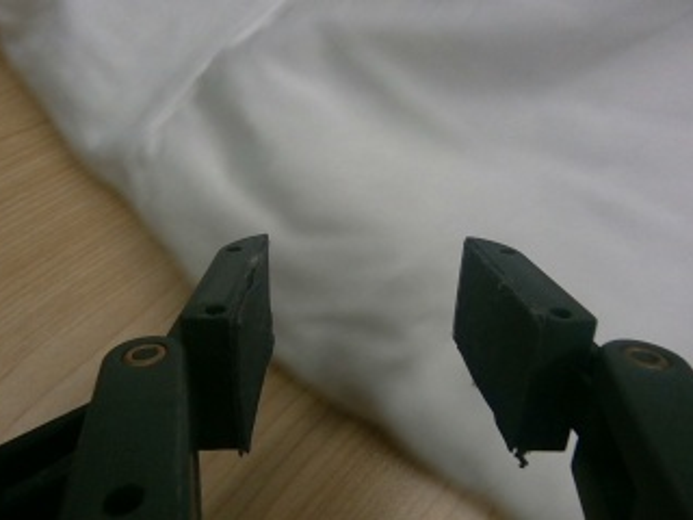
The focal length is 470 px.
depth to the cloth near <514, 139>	0.214 m
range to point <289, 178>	0.185 m
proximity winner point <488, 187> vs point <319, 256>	point <319, 256>
